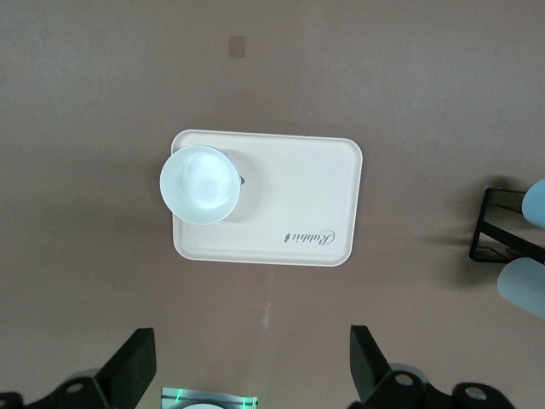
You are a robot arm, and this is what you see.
> Along the gripper's pointing direction, how far is the fingertip plane from the light blue cup @ (199, 181) (mm)? Just the number.
370
> Is the light blue cup @ (199, 181) on the gripper's right or left side?
left
> Is moving up or moving down in the wrist cam view what aims the gripper at the light blue cup @ (199, 181)?
up
